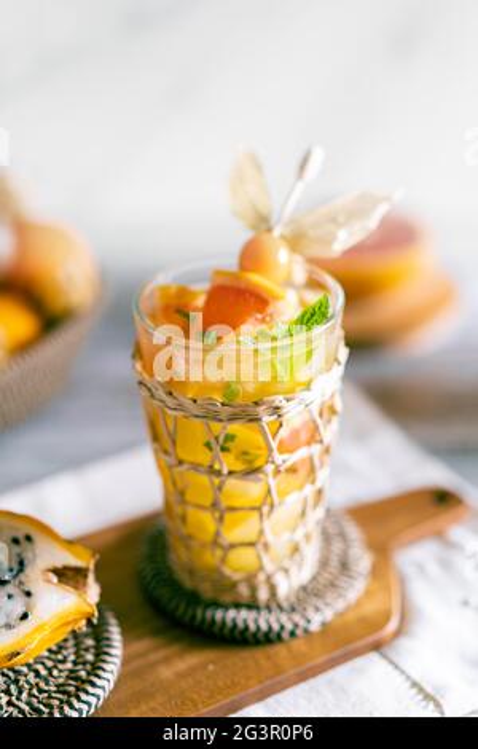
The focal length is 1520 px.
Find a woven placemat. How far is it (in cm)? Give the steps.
Position in the image: (271, 619)
Endpoints: (152, 603), (368, 579)
Size in pixels = sqrt((368 - 152)**2 + (603 - 579)**2) = 217 px
True size ~ 9.8 cm
Distance = focal length * true size / size in pixels = 1520 * 9.8 / 217 = 68.6 cm
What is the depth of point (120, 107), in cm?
109.5
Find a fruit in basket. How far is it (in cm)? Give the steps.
Position in the image: (53, 268)
Endpoints: (18, 222), (85, 309)
Size in pixels = sqrt((85 - 18)**2 + (309 - 222)**2) = 110 px
True size ~ 6.4 cm
Distance = focal length * true size / size in pixels = 1520 * 6.4 / 110 = 88.4 cm
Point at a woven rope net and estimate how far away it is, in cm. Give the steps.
Position in the image: (244, 486)
Endpoints: (238, 601), (247, 403)
Size in pixels = sqrt((247 - 238)**2 + (601 - 403)**2) = 198 px
True size ~ 8.5 cm
Distance = focal length * true size / size in pixels = 1520 * 8.5 / 198 = 65.3 cm
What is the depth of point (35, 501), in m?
0.772
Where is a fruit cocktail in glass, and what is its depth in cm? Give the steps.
Position in the image: (242, 415)
Endpoints: (242, 603), (258, 220)
Size in pixels = sqrt((258 - 242)**2 + (603 - 220)**2) = 383 px
True size ~ 16.1 cm
Distance = focal length * true size / size in pixels = 1520 * 16.1 / 383 = 63.9 cm
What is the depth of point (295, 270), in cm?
65.7
